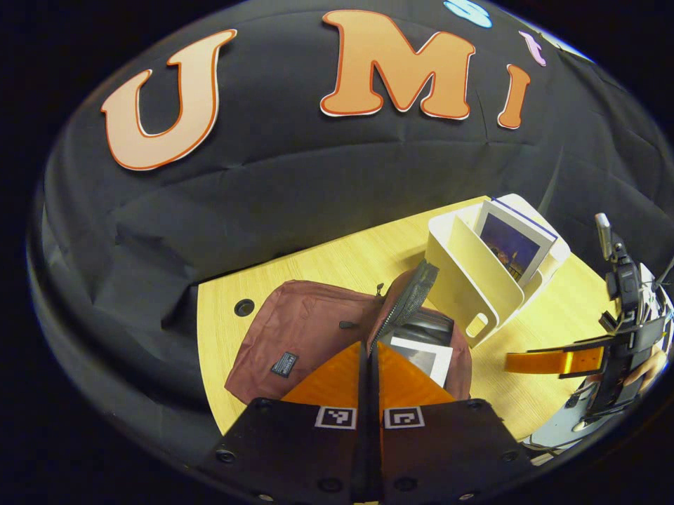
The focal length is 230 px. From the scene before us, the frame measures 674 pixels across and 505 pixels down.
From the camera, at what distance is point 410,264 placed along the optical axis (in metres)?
0.58

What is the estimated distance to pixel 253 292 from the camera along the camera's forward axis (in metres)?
0.57

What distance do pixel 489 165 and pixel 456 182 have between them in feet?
0.57

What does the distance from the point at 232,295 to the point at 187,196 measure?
12.67 inches

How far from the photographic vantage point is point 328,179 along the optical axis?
0.48m

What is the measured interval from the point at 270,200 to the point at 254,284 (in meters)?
0.27

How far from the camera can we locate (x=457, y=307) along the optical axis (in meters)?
0.39

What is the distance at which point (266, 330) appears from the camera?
0.37 m

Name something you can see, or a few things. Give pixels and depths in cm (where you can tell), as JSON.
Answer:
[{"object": "bookshelf", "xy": [474, 280]}, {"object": "maroon schoolbag", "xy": [292, 330], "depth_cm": 37.4}, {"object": "blue book", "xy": [513, 242], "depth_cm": 32.6}]

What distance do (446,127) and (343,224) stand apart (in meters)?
0.41

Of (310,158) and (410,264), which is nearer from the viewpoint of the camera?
(310,158)

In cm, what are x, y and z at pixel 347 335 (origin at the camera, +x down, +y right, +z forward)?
(16.4, 1.6, 36.6)

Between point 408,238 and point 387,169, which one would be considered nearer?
point 387,169

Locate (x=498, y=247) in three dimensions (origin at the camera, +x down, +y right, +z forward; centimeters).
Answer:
(-1.3, 32.6, 37.1)

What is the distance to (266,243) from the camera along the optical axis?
1.881 feet

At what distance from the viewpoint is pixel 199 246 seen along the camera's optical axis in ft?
1.61

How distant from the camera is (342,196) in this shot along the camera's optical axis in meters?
0.54

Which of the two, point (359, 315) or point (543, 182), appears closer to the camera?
point (359, 315)
